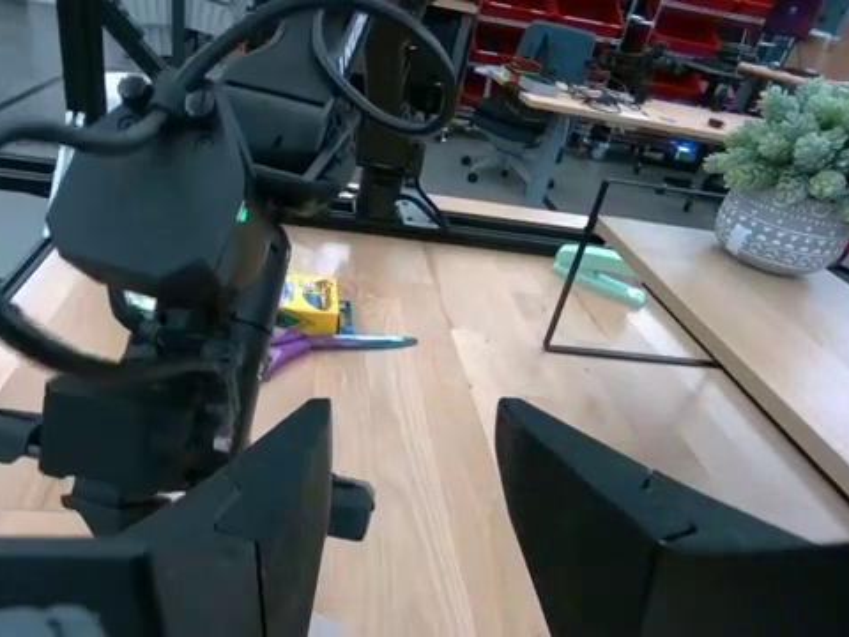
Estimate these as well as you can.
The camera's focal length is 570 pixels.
Input: Figure out whether the yellow-green crayon box @ column 310, row 294 lies left or right of the hand.
Output: Left.
Input: Figure out whether the purple-handled scissors @ column 290, row 344 lies left or right of the hand.
Output: Left.
Input: What's the distance from my viewpoint to the yellow-green crayon box @ column 310, row 294? Spell it out.
Output: Five hundred forty-seven millimetres.
Input: how far ahead along the gripper direction is the purple-handled scissors @ column 290, row 344
Spell it out.
Output: Three hundred seventy-four millimetres.
